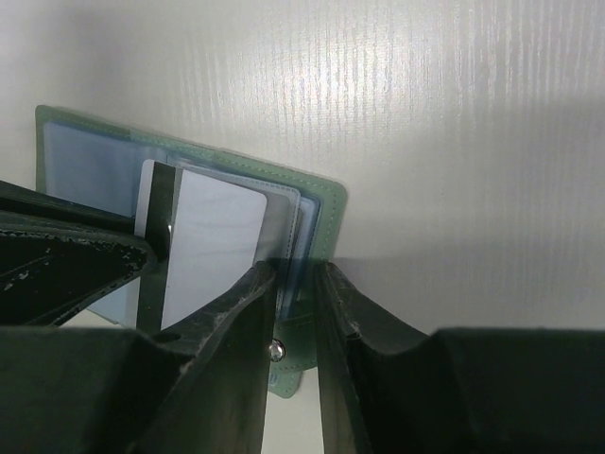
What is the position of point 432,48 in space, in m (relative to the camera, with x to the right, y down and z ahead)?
(0.043, -0.058, 0.121)

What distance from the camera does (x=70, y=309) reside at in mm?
141

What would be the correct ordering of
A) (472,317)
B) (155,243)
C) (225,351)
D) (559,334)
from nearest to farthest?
(559,334)
(225,351)
(472,317)
(155,243)

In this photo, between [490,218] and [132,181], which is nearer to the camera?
[490,218]

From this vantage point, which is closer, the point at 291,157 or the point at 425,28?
the point at 425,28

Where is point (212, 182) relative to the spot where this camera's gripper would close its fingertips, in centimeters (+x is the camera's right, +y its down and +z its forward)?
(-3.4, -3.6, 0.3)

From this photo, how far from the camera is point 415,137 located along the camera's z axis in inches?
5.07

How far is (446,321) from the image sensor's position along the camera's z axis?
140 mm

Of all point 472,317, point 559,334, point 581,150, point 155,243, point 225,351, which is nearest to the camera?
point 559,334

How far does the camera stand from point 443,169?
0.128 meters

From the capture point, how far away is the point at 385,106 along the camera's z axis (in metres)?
0.130

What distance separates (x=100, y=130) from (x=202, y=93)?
60 millimetres

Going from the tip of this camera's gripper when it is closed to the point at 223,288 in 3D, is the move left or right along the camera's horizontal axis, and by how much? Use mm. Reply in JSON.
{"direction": "left", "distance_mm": 31}

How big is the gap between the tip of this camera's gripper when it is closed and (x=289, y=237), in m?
0.013

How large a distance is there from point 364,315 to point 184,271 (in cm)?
10.3

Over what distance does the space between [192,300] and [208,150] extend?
2.68 inches

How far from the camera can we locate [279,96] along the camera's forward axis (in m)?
0.142

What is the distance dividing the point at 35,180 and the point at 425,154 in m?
0.200

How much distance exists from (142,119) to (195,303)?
0.086 meters

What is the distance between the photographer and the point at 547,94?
4.44 inches

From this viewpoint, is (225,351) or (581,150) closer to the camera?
(225,351)

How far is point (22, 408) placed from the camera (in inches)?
1.13

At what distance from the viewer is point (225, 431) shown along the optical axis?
6.5cm

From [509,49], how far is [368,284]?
0.305ft

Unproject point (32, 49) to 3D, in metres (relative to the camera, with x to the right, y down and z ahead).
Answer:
(-0.131, -0.085, 0.179)

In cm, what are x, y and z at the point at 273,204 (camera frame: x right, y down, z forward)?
(-1.0, -0.8, 14.8)

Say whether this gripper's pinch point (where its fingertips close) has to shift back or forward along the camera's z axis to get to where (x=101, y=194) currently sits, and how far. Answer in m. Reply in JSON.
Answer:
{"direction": "forward", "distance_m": 0.032}
